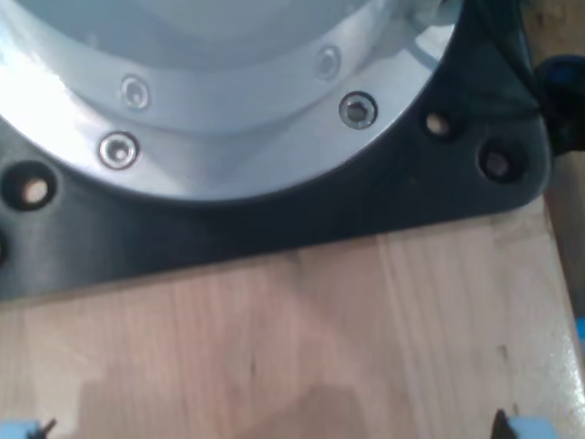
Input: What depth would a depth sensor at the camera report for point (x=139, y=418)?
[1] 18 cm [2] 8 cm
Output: [1] 18 cm
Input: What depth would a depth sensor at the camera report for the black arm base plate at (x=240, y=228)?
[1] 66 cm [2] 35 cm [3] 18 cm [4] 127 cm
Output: [3] 18 cm
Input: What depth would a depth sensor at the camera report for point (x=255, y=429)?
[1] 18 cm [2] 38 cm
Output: [1] 18 cm
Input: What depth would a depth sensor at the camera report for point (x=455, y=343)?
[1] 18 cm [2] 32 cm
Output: [1] 18 cm
